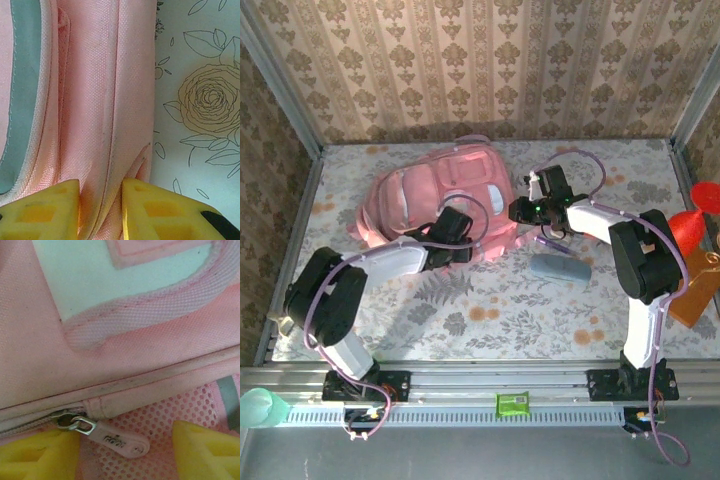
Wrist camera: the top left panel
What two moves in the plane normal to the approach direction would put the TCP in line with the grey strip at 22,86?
Slide 1.5 inches left and 1.5 inches up.
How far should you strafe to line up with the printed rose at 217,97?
Maybe 2.6 inches right.
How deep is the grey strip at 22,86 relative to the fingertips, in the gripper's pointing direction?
1.2 inches more.
